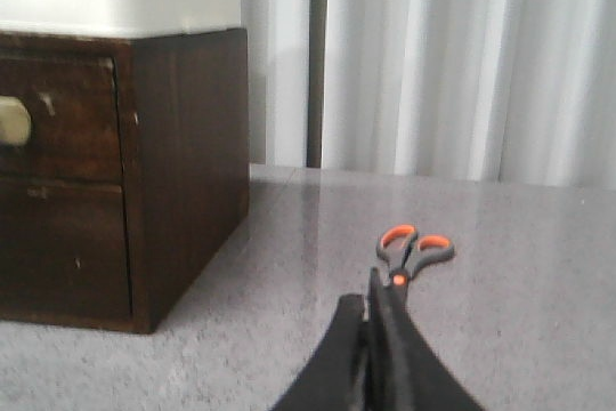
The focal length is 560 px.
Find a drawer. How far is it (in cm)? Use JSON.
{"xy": [66, 96], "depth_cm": 35.8}
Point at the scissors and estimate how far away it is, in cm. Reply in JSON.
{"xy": [406, 251], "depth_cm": 56.6}
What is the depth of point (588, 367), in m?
0.41
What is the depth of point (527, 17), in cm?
77.2
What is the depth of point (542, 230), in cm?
66.6
